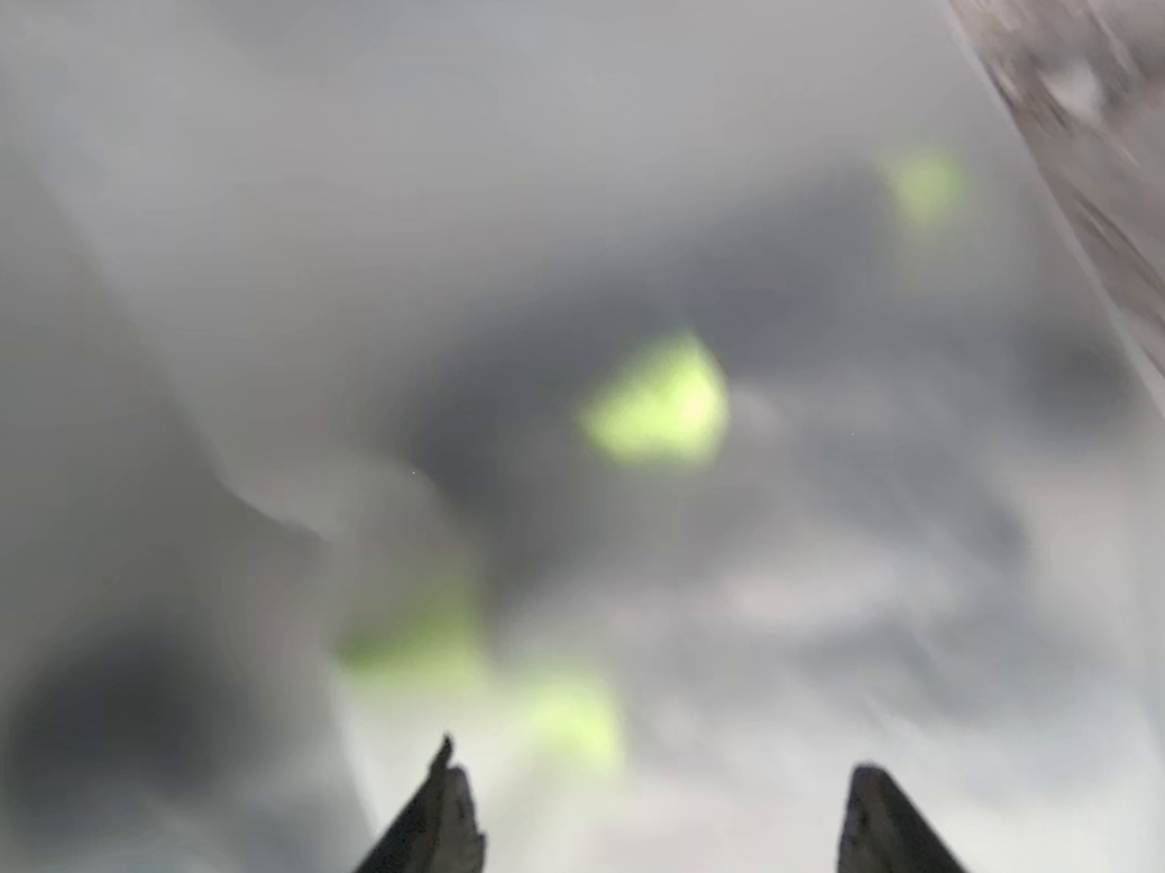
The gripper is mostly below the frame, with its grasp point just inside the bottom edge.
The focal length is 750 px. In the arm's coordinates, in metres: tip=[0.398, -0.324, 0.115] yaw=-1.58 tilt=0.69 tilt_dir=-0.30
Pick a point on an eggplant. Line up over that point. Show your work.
Eggplant: at (500, 438)
Spot straight below the gripper: (573, 679)
Offset right in the picture ~ -0.020 m
Offset up in the picture ~ 0.056 m
Picture right, in the arm's axes = (cos(yaw), sin(yaw)) = (cos(-1.58), sin(-1.58)) = (-0.009, -1.000)
Picture up, in the arm's axes = (-sin(yaw), cos(yaw)) = (1.000, -0.009)
Move = offset right * picture right + offset up * picture up = -0.020 * (-0.009, -1.000) + 0.056 * (1.000, -0.009) = (0.056, 0.019) m
New position = tip + move = (0.398, -0.324) + (0.056, 0.019) = (0.454, -0.305) m
Distance to move = sqrt(0.056**2 + 0.019**2) = 0.059 m
Lined up before the move (within 0.02 m)? 0.059 >= 0.02, so no
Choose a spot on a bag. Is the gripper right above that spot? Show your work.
Bag: at (419, 100)
Spot straight below the gripper: (573, 679)
Offset right in the picture ~ -0.043 m
Offset up in the picture ~ 0.138 m
Picture right, in the arm's axes = (cos(yaw), sin(yaw)) = (cos(-1.58), sin(-1.58)) = (-0.009, -1.000)
Picture up, in the arm's axes = (-sin(yaw), cos(yaw)) = (1.000, -0.009)
Move = offset right * picture right + offset up * picture up = -0.043 * (-0.009, -1.000) + 0.138 * (1.000, -0.009) = (0.138, 0.042) m
New position = tip + move = (0.398, -0.324) + (0.138, 0.042) = (0.536, -0.282) m
Distance to move = sqrt(0.138**2 + 0.042**2) = 0.144 m
Lined up (within 0.02 m)? 0.144 >= 0.02, so no
